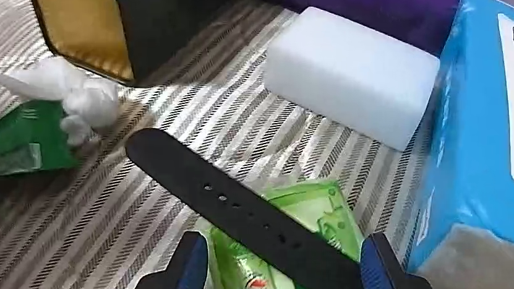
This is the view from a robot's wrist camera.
1. If the black strap at (202,186) stays put, which way does the white sponge block at (333,65) go to reach it, right or left?
left
2. To reach the black strap at (202,186), which vertical direction in the picture must the white sponge block at (333,65) travel?
down
